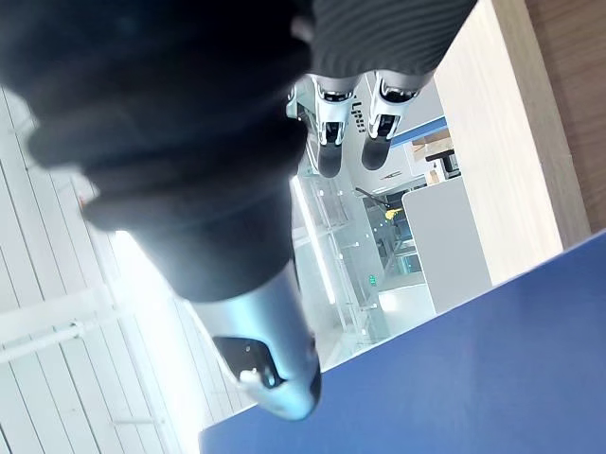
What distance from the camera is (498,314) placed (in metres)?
0.14

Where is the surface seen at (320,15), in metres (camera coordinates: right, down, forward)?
(0.006, -0.054, 0.069)

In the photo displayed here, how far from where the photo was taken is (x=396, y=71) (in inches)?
3.99

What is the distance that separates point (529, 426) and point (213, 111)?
156mm

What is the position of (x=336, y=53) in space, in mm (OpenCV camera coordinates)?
(14, -60, 92)

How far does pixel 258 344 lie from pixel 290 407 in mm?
25

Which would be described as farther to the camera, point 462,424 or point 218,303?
point 462,424

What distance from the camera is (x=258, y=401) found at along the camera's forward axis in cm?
8.3

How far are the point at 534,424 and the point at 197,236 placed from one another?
14.6 cm

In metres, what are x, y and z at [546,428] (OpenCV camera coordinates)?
(0.098, 0.074, 0.108)

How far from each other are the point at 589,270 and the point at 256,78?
6.69 inches

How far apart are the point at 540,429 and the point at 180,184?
6.09 inches

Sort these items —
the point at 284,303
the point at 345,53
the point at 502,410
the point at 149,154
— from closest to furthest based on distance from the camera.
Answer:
1. the point at 149,154
2. the point at 284,303
3. the point at 345,53
4. the point at 502,410

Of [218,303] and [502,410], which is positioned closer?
[218,303]

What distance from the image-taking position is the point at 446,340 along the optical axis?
143mm

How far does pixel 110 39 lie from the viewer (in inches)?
1.58

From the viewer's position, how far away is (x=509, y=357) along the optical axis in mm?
125

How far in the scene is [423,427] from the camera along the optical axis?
12.4 cm

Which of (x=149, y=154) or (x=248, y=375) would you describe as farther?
(x=248, y=375)

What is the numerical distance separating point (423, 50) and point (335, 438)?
0.15 m

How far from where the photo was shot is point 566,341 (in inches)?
4.57

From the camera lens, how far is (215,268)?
0.06m

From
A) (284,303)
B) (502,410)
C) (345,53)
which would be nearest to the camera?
(284,303)
